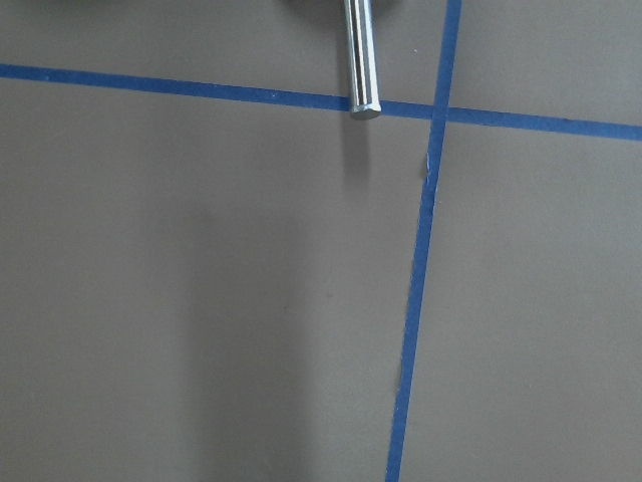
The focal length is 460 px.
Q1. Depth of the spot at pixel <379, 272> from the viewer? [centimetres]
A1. about 33.5cm

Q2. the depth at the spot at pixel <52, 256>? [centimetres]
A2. about 35.0cm

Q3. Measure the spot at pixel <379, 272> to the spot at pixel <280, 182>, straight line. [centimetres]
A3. about 9.7cm

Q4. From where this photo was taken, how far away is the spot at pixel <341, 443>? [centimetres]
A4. about 34.5cm

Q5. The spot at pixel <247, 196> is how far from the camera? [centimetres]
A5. about 33.8cm

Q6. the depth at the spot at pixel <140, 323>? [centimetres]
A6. about 34.9cm

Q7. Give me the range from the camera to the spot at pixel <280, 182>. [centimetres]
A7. about 33.6cm

